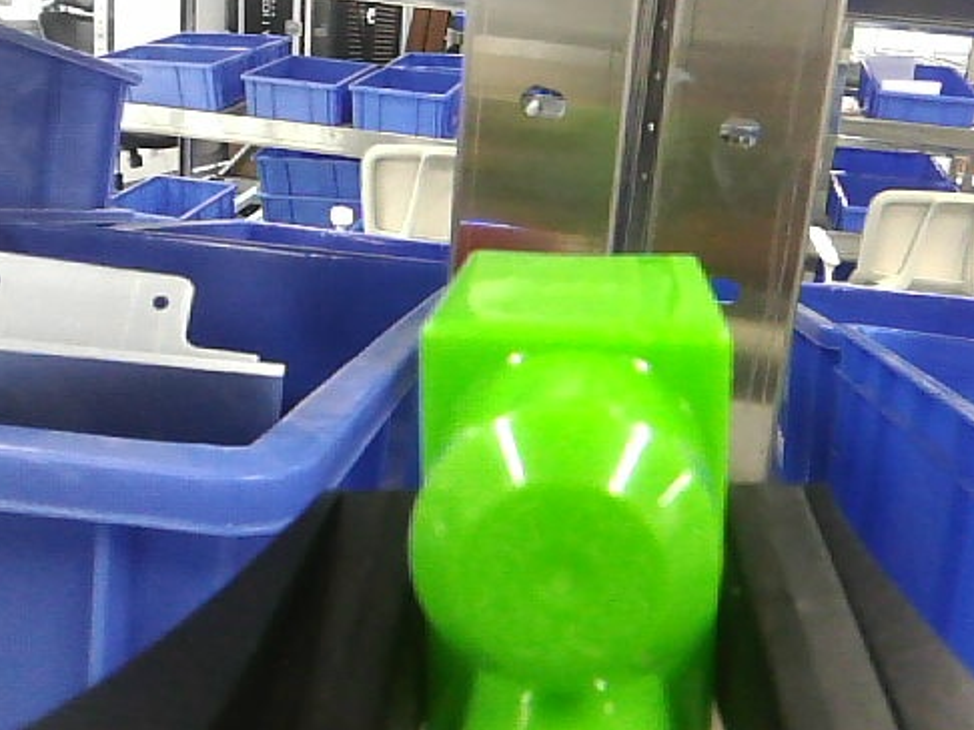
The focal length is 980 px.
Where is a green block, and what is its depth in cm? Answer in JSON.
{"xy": [574, 438], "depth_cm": 8.7}
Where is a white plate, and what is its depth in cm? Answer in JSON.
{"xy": [77, 305], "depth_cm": 22.6}
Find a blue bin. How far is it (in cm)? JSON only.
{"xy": [179, 458], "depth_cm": 20.4}
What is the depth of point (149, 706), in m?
0.071
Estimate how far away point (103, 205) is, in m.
1.003
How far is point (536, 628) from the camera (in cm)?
8.5
